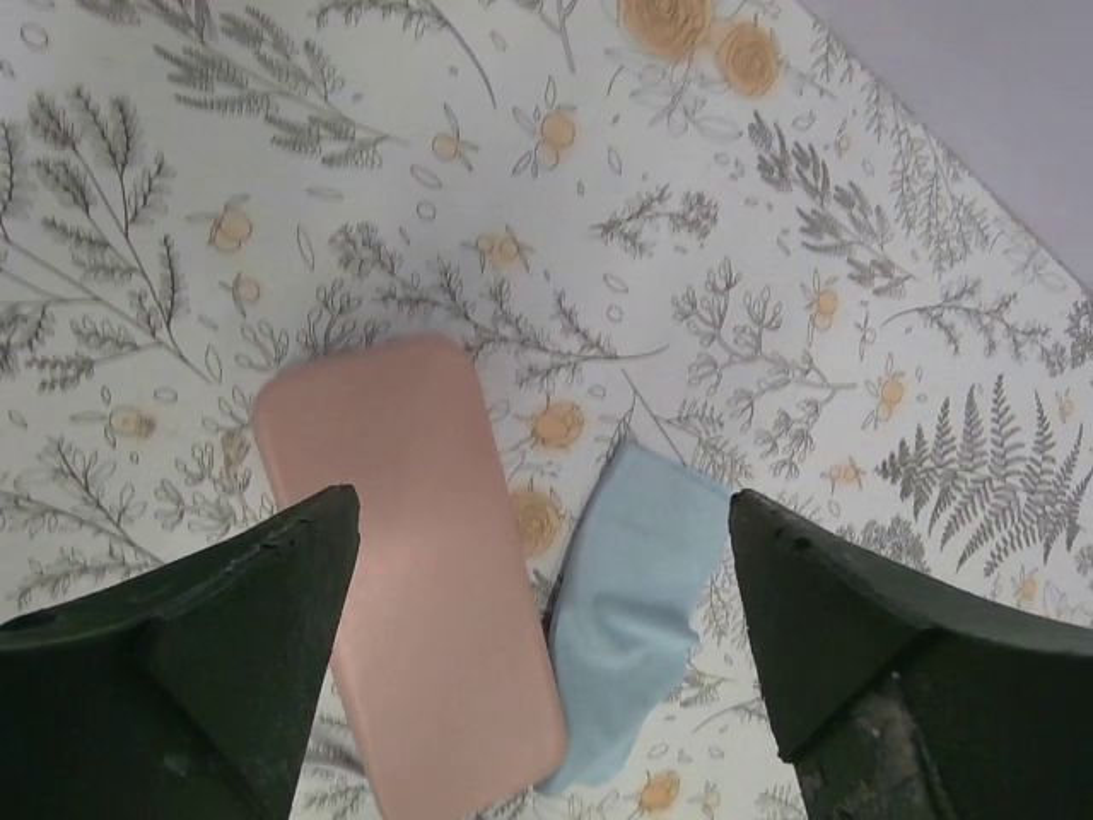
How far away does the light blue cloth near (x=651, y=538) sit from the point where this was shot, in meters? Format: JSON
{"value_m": 0.272}
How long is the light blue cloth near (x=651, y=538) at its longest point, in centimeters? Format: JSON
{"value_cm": 14.1}
